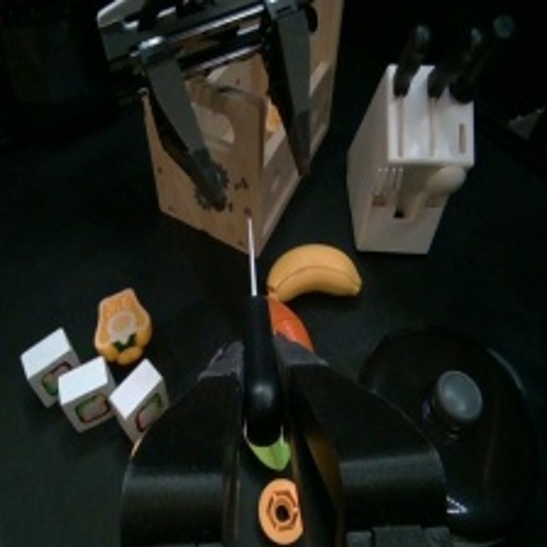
- Would it be wrong to deny that the banana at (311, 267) is to the right of the white knife block at (406, 157), from the camera's perspective? Answer in JSON.
- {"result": "no"}
- If something is placed just left of the white knife block at (406, 157) in the picture, is it on the side of the white knife block at (406, 157) that faces the banana? Answer in JSON.
- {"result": "yes"}
- If you pan a magnifier downward starting at the photo's top edge, which of the white knife block at (406, 157) or the banana does it pass over first? Answer in JSON.
- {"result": "the white knife block"}
